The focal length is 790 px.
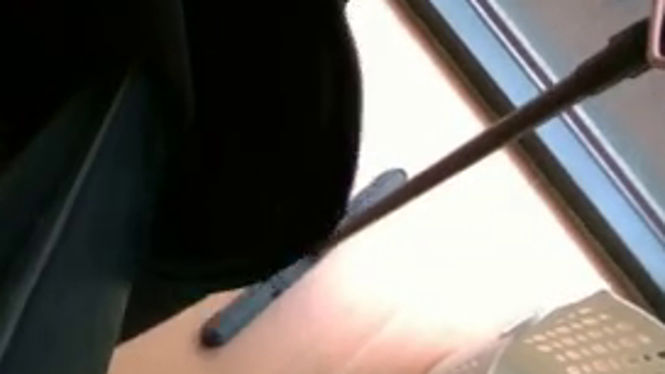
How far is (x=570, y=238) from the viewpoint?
1.455m

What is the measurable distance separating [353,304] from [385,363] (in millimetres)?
106

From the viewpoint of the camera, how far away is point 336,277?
130.1 centimetres

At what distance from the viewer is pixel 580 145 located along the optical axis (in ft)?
4.814

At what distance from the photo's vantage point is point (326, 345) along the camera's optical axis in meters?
1.274

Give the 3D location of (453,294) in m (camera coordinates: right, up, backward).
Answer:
(0.210, -0.182, -1.358)

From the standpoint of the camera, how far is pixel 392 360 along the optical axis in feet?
4.258

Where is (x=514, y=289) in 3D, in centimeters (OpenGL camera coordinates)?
(32.5, -18.0, -139.5)

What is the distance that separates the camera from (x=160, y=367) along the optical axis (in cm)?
120.0

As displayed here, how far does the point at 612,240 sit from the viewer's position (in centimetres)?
146.7

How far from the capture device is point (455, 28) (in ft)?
4.701

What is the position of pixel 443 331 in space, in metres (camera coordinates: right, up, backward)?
(0.189, -0.239, -1.336)

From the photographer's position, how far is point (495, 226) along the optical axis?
1.411 m
